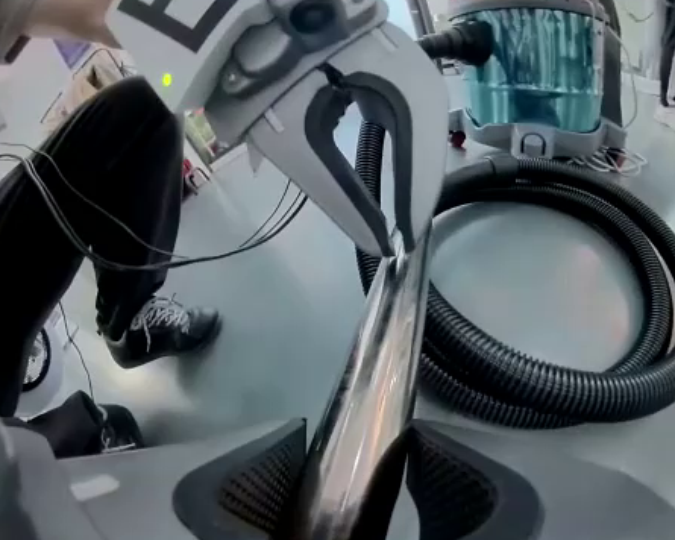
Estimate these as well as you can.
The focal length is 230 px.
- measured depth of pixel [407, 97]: 0.097 m
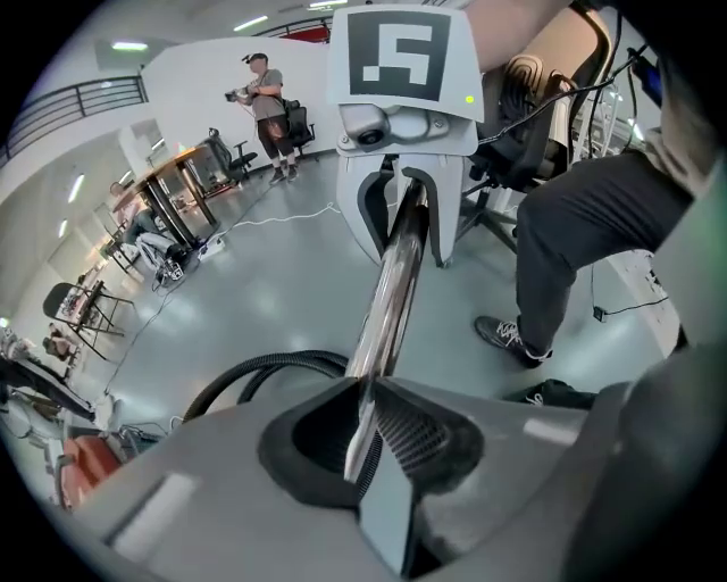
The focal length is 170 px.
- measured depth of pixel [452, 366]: 0.459 m
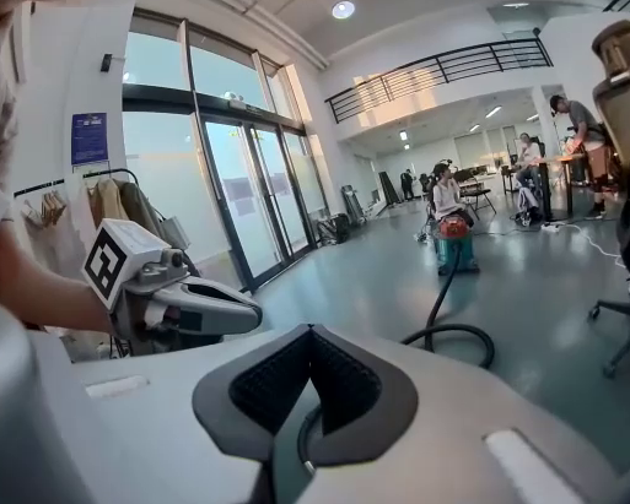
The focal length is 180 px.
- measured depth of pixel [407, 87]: 3.309 m
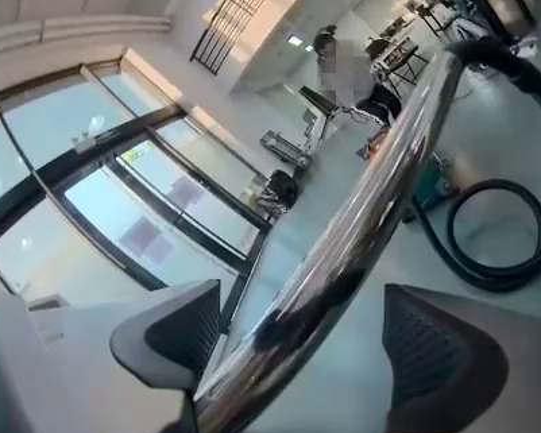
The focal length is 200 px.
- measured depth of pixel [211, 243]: 2.704 m
